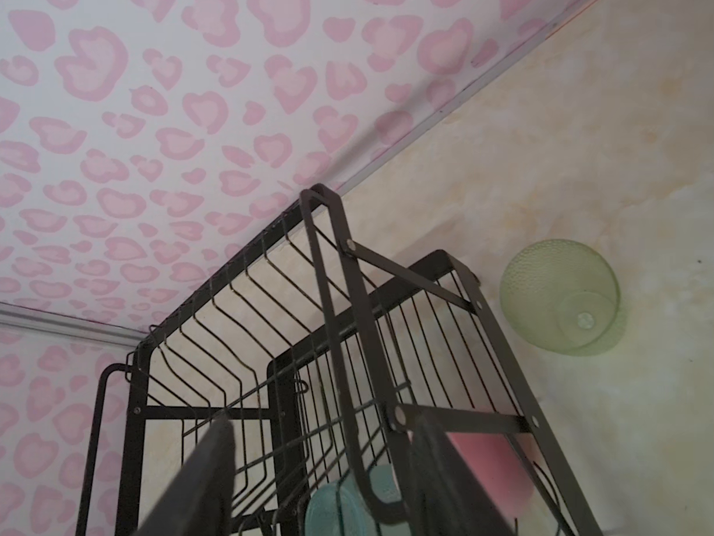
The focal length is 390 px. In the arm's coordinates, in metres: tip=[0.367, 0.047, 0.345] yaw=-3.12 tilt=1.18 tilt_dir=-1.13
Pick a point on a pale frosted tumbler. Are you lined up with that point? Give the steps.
Pale frosted tumbler: at (561, 303)
Where the gripper would land if it went straight down: (620, 456)
Offset right in the picture ≈ 0.011 m (measured parallel to the ground, though from here the point appears left of the landing spot)
Offset up in the picture ≈ 0.089 m
Picture right, in the arm's axes = (cos(yaw), sin(yaw)) = (cos(-3.12), sin(-3.12)) = (-1.000, -0.022)
Picture up, in the arm's axes = (-sin(yaw), cos(yaw)) = (0.022, -1.000)
Move = offset right * picture right + offset up * picture up = 0.011 * (-1.000, -0.022) + 0.089 * (0.022, -1.000) = (-0.009, -0.089) m
Goal = tip + move = (0.367, 0.047) + (-0.009, -0.089) = (0.358, -0.042) m
Distance to move = sqrt((-0.009)^2 + (-0.089)^2) = 0.089 m
Lined up (within 0.02 m)? 0.089 >= 0.02, so no
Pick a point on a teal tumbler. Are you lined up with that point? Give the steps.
Teal tumbler: at (331, 527)
Where the gripper would land if it went straight down: (620, 456)
Offset right in the picture ≈ -0.177 m
Offset up in the picture ≈ -0.042 m
Picture right, in the arm's axes = (cos(yaw), sin(yaw)) = (cos(-3.12), sin(-3.12)) = (-1.000, -0.022)
Picture up, in the arm's axes = (-sin(yaw), cos(yaw)) = (0.022, -1.000)
Move = offset right * picture right + offset up * picture up = -0.177 * (-1.000, -0.022) + (-0.042) * (0.022, -1.000) = (0.176, 0.046) m
Goal = tip + move = (0.367, 0.047) + (0.176, 0.046) = (0.543, 0.093) m
Distance to move = sqrt(0.176^2 + 0.046^2) = 0.182 m
Lined up (within 0.02 m)? 0.182 >= 0.02, so no
